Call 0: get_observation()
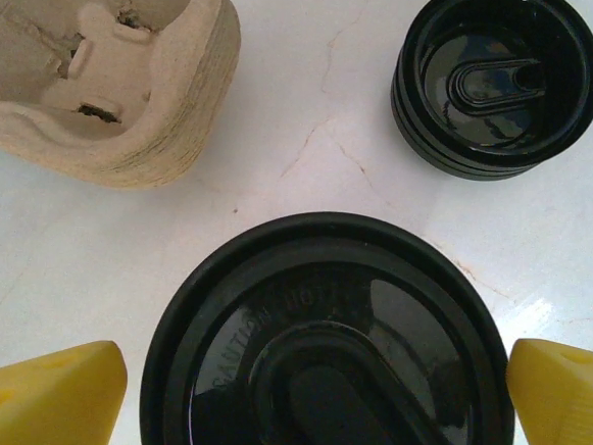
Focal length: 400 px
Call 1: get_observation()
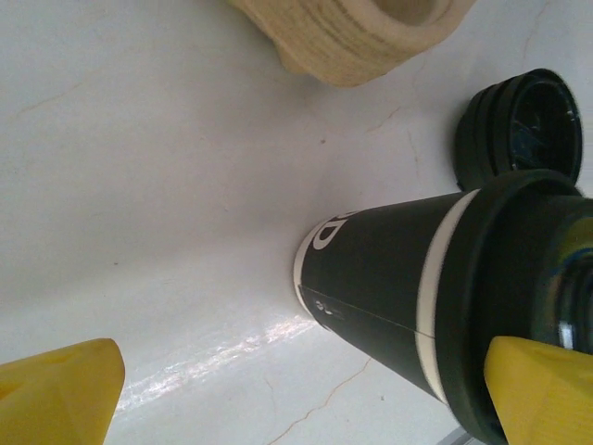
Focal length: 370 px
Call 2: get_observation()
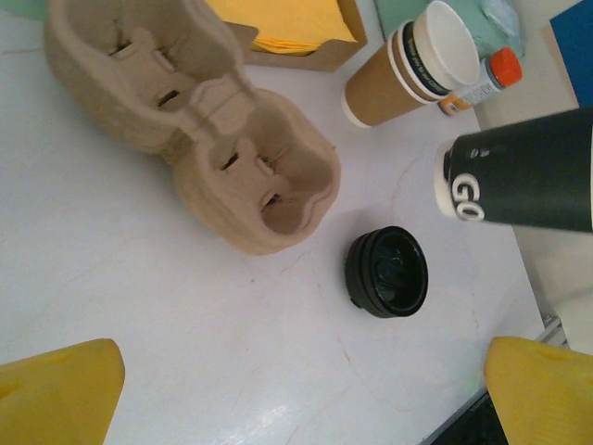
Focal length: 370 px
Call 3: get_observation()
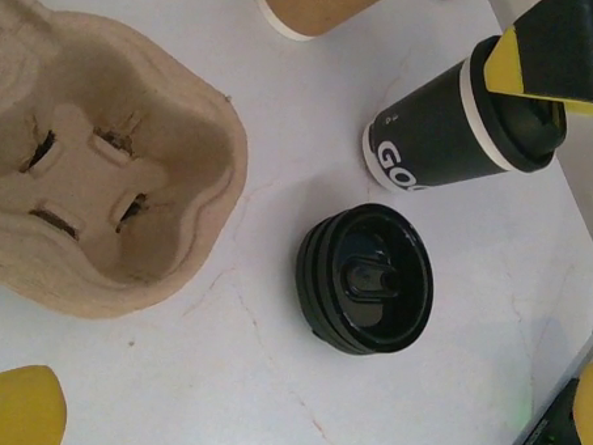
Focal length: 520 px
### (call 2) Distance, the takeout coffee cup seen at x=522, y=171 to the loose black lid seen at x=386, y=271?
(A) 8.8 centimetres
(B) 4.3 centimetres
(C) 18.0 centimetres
C

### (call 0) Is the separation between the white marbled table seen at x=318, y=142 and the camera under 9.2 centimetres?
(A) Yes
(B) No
B

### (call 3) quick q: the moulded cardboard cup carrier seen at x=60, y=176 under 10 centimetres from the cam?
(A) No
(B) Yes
A

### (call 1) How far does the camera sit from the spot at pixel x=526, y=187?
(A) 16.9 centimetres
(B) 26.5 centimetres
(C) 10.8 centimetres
C

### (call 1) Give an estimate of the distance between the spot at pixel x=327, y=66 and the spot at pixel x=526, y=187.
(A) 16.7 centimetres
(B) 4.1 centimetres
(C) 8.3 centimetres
C

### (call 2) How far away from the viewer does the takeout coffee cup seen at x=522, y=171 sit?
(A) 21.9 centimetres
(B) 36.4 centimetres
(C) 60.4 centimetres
A

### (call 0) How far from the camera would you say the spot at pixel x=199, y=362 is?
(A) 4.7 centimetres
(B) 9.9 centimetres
B

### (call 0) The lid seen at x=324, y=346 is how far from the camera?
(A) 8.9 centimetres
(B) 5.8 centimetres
A

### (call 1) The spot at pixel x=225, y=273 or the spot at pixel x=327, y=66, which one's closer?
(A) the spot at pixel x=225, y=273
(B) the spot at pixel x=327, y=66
B

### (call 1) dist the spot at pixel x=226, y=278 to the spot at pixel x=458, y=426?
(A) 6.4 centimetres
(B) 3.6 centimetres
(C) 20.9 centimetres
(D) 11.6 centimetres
C

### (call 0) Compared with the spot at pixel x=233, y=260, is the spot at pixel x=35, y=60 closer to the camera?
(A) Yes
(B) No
B

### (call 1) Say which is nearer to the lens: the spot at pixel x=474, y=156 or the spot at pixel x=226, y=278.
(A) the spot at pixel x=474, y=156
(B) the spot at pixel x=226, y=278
B

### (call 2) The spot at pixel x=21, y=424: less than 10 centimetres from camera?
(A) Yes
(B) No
A

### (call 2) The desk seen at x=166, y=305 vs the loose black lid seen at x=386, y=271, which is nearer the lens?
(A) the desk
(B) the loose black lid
A

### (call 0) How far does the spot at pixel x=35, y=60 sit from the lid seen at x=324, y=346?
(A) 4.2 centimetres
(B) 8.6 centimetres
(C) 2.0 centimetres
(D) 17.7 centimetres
D

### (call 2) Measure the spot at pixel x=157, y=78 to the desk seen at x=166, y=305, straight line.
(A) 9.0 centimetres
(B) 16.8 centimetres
B

